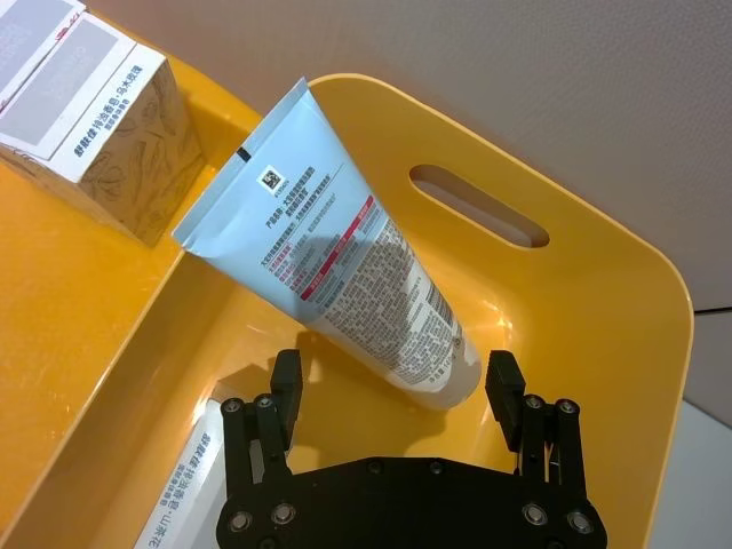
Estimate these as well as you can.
Need the closer of pixel column 700, row 58 and the carton at pixel column 173, row 503 to the camera. Answer: pixel column 700, row 58
Depth reading at pixel column 384, row 63, in centimeters? Answer: 18.6
Pixel column 62, row 94 nearer to the lens than pixel column 663, row 275? (yes/no) Answer: Yes.
I want to know how far pixel column 247, row 382 is from the camera. Measure in centimeters. Answer: 26.0
What's the range from the camera to pixel column 510, row 156, in centimeters? Answer: 19.0
Tell me if pixel column 62, row 29 is nearer to the camera than 40 cm. (yes/no) Answer: Yes.
